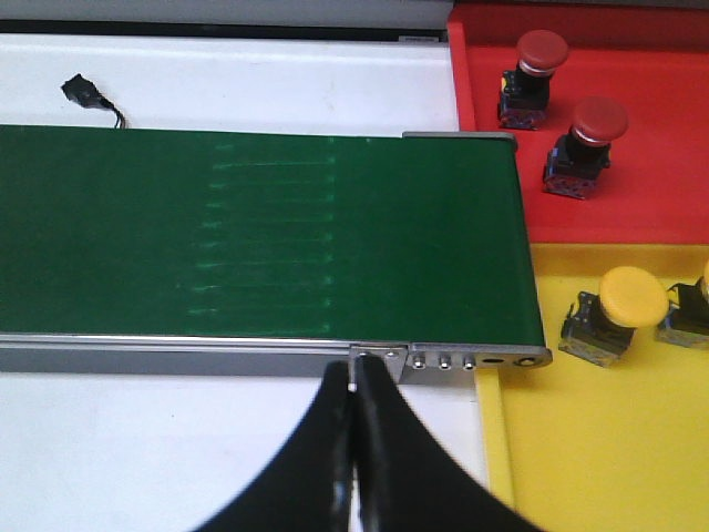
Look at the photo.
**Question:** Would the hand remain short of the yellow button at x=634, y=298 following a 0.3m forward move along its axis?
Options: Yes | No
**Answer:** No

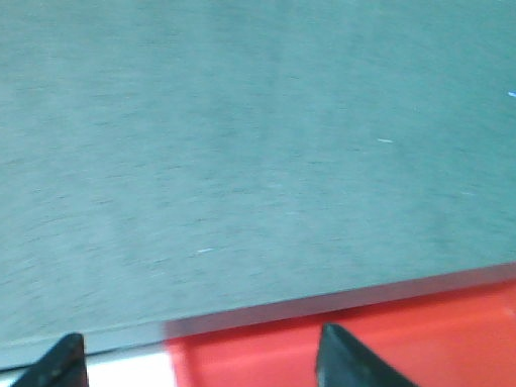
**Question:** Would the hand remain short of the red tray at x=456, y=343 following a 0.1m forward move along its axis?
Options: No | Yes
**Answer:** Yes

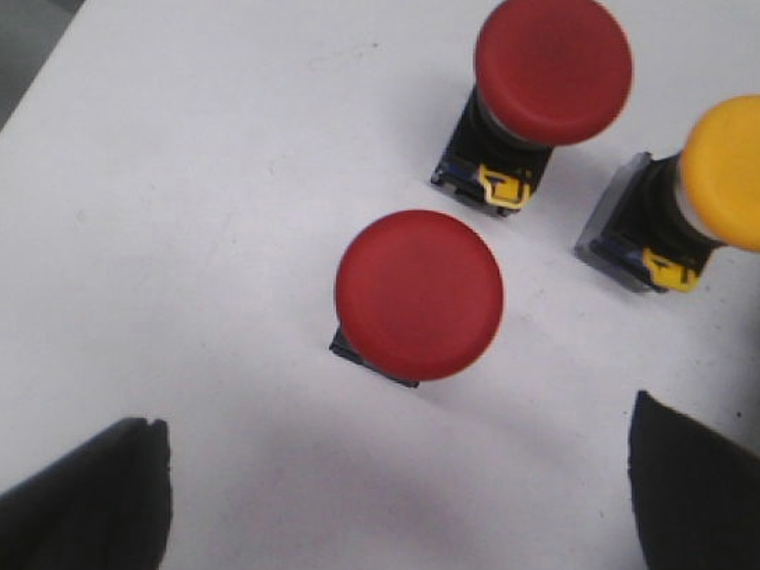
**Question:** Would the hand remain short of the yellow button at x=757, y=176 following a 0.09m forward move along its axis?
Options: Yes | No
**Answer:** No

